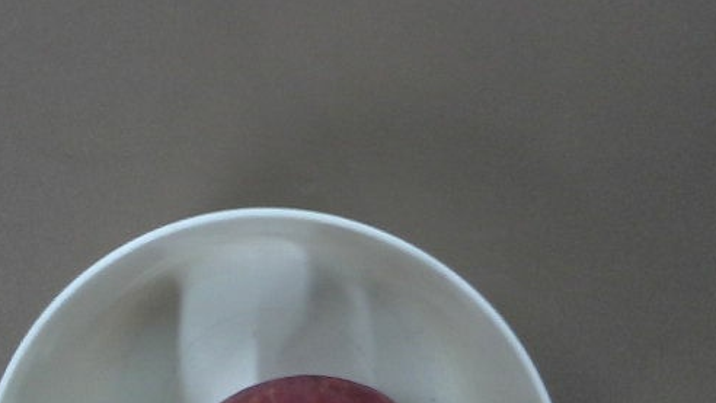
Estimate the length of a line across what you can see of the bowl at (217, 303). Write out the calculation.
True size ≈ 9.9 cm
Edge pixels: (15, 353), (526, 353)
Apparent size = 526 - 15 = 511 px
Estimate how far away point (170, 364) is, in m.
0.18
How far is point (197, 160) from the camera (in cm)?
18.2
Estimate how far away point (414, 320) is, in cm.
17.0
